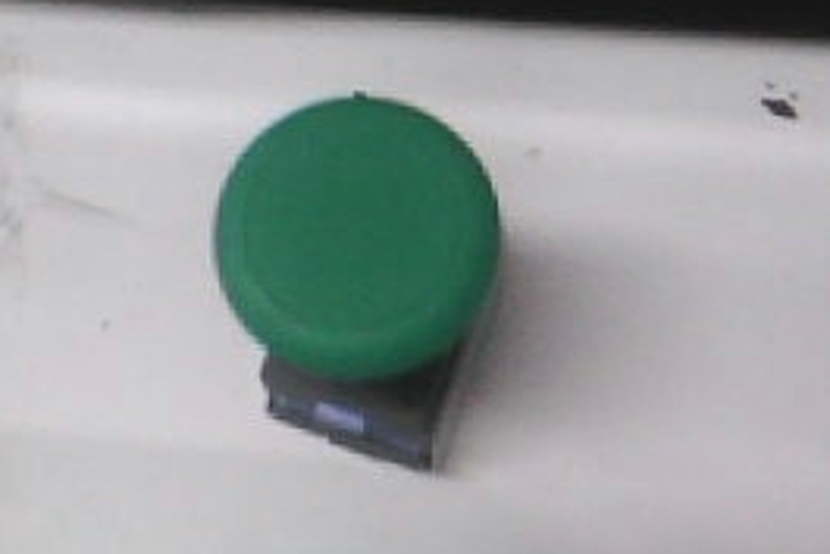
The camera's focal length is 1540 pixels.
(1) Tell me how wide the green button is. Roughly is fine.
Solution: In reality, the green button is 4 cm wide.
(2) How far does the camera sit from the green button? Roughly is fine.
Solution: The green button is at a depth of 20 cm.
